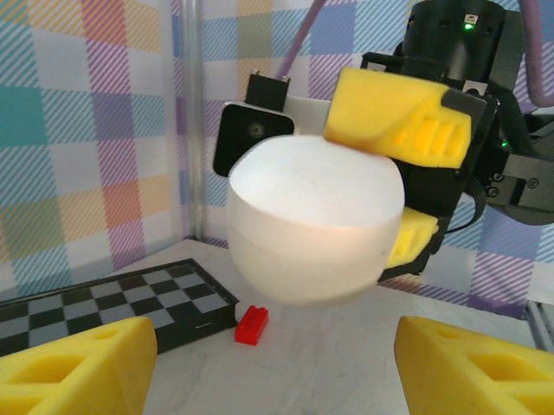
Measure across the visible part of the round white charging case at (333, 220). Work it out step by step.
True size ≈ 3.9 cm
Edges: (228, 220), (400, 220)
Size in the image = 400 − 228 = 172 px
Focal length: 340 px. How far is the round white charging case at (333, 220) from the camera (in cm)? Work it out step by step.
Depth = focal length × true size / size in the image = 340 × 3.9 / 172 = 7.7 cm
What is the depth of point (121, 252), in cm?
72.3
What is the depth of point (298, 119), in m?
0.198
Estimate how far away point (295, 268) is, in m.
0.070
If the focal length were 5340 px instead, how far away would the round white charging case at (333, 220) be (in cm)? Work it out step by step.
Depth = focal length × true size / size in the image = 5340 × 3.9 / 172 = 121.1 cm
